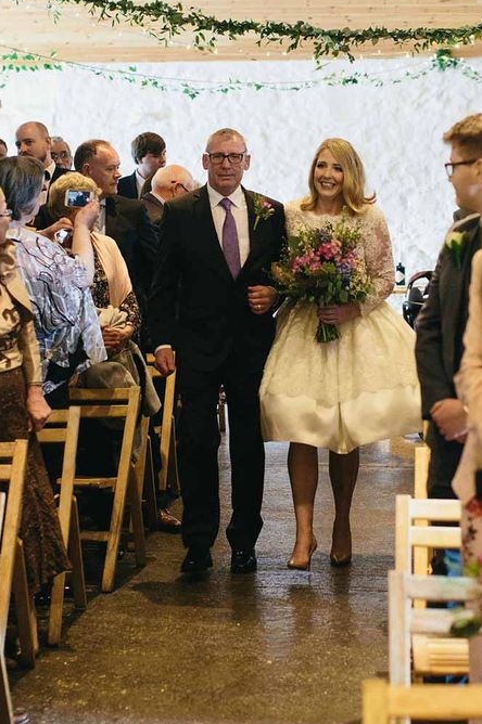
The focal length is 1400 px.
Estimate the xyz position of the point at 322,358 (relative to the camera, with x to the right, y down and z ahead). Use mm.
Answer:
(362, -17, 6169)

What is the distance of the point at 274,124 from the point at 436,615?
13.3 metres

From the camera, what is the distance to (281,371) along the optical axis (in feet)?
20.2

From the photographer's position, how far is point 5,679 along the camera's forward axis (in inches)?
161

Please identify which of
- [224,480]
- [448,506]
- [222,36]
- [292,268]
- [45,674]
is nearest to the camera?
[448,506]

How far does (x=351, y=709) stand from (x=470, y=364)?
172cm

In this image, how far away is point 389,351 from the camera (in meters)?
6.17

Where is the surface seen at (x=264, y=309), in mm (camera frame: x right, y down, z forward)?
(102, -230, 6113)

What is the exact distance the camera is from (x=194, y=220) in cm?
624

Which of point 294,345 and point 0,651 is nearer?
point 0,651

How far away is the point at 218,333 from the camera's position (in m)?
6.20

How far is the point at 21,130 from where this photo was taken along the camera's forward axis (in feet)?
26.2

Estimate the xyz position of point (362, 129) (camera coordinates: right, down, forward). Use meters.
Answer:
(1.41, -2.72, 16.21)

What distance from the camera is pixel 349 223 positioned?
241 inches

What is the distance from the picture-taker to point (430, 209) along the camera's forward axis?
16194mm

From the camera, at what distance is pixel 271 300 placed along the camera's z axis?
6.12m

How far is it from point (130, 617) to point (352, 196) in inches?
80.5

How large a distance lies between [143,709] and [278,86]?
12410 mm

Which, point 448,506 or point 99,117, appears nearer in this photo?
point 448,506

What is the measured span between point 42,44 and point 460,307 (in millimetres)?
12036

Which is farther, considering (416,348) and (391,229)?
(391,229)

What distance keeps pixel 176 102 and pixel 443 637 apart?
13.1m

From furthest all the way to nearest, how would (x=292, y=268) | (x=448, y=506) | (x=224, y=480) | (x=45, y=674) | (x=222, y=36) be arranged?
(x=222, y=36), (x=224, y=480), (x=292, y=268), (x=45, y=674), (x=448, y=506)
